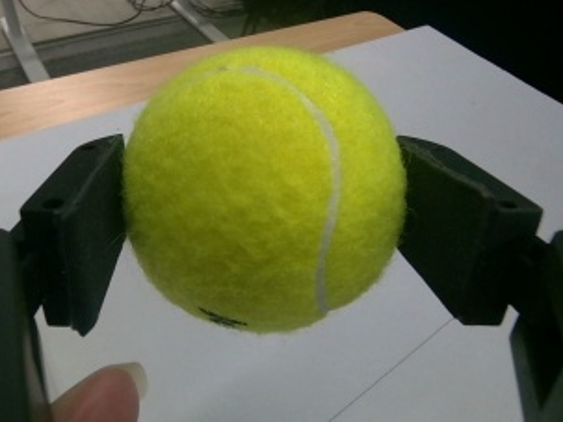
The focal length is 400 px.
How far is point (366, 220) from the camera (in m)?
0.085
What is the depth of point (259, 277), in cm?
8.5
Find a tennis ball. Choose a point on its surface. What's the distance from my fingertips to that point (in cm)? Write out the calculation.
Where the fingertips would meet: pixel (249, 181), depth ≈ 10.8 cm
Tennis ball: pixel (262, 170), depth ≈ 8.0 cm
Ahead = object depth − fingertip depth = 8.0 − 10.8 = -2.8 cm
Right of the fingertips ≈ 0.1 cm
Down from the fingertips ≈ -0.1 cm
Distance = √(ahead² + right² + down²) = √((-2.8)² + 0.1² + (-0.1)²) = 2.8 cm
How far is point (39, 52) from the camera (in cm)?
162.0
